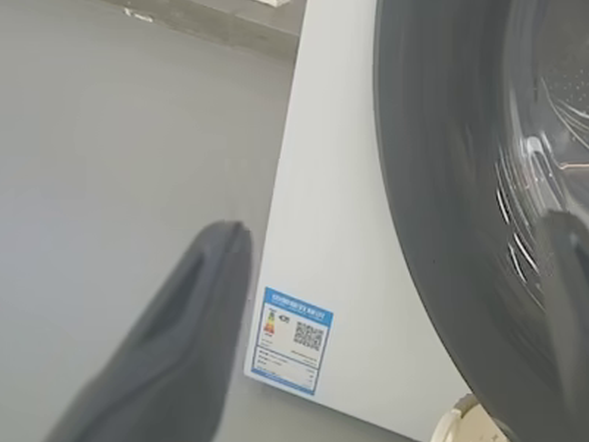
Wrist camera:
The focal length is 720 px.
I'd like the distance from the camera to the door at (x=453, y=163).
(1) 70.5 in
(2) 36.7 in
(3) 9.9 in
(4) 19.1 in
(4) 19.1 in
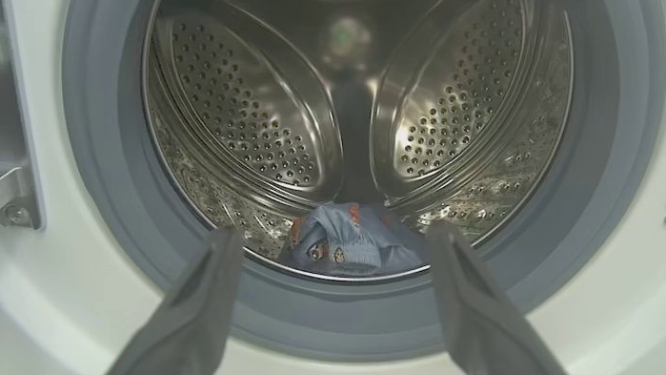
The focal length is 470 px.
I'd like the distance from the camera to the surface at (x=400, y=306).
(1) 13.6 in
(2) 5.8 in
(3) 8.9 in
(1) 13.6 in
